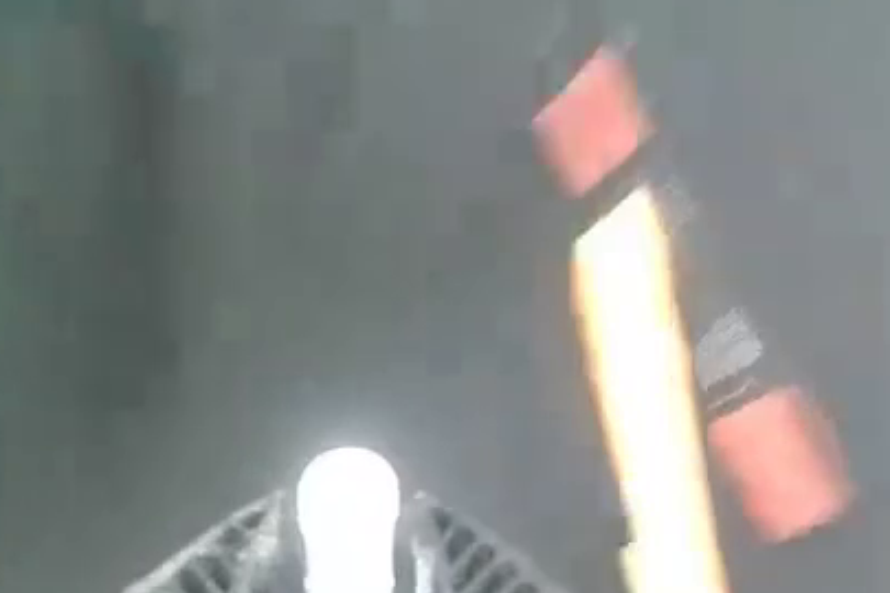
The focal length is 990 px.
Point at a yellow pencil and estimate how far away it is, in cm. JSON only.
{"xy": [658, 521], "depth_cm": 29.0}
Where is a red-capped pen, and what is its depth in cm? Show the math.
Location: (757, 455)
Opposite edges: (568, 80), (821, 525)
Size in the image = √((821 − 568)² + (525 − 80)²) = 512 px
Real size ≈ 15.7 cm
Distance = focal length × real size ÷ size in the image = 990 × 15.7 ÷ 512 = 30.4 cm
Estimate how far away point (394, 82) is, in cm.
28.8
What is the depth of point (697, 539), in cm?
29.3
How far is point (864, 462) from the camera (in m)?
0.315
